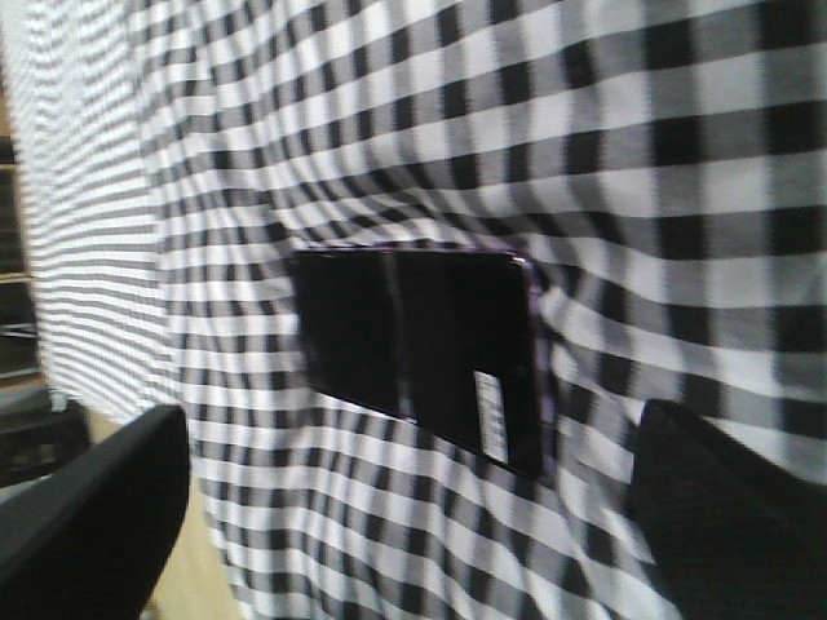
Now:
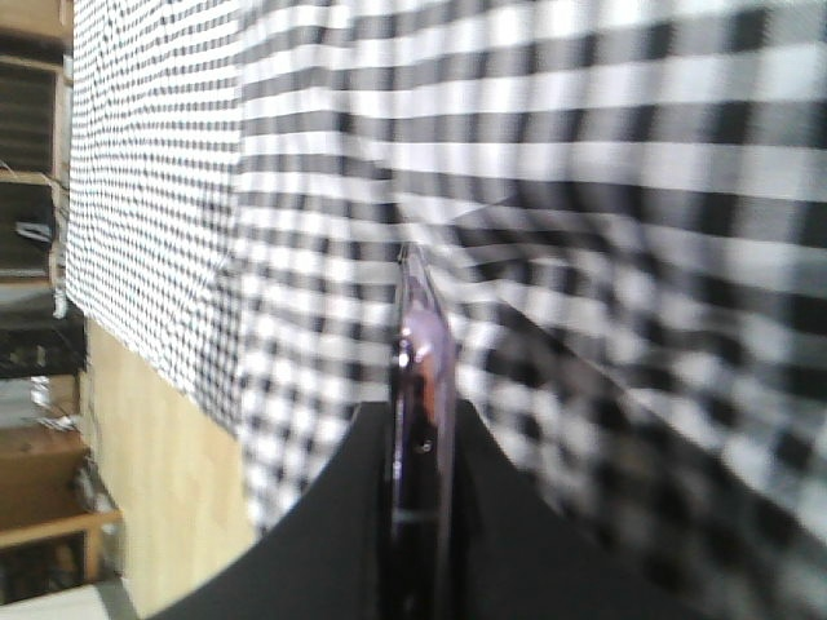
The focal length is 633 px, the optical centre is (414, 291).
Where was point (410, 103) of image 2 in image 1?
[264, 132]
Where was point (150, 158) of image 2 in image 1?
[96, 233]
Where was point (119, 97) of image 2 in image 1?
[63, 181]
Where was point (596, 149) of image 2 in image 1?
[388, 138]
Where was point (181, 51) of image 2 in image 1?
[104, 126]
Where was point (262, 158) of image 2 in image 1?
[169, 204]
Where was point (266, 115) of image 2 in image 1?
[164, 165]
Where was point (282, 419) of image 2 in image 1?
[221, 443]
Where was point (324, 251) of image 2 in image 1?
[232, 277]
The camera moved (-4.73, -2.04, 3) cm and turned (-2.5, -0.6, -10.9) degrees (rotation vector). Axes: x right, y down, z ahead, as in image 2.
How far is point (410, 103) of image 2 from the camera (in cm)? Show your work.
Match in image 1: (264, 132)
Lens distortion: small
With the camera's turn undone = (264, 132) rotated by (2.5, 0.6, 10.9) degrees = (305, 78)
Disparity in x = 305 - 410 = -105 px
Pixels from centre = 305 - 414 = -109 px
Depth = (focal length * move right - pixels from centre * move ahead) / disparity = (633 * (-4.73) - (-109) * 3) / (-105) = (-2994.09 - (-327)) / (-105) = -2667.09 / (-105) = 25.4 cm
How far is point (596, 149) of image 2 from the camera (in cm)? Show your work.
Match in image 1: (388, 138)
Lens distortion: small
With the camera's turn undone = (388, 138) rotated by (2.5, 0.6, 10.9) degrees = (427, 107)
Disparity in x = 427 - 596 = -169 px
Pixels from centre = 427 - 414 = 13 px
Depth = (focal length * move right - pixels from centre * move ahead) / disparity = (633 * (-4.73) - 13 * 3) / (-169) = (-2994.09 - 39) / (-169) = -3033.09 / (-169) = 17.9 cm
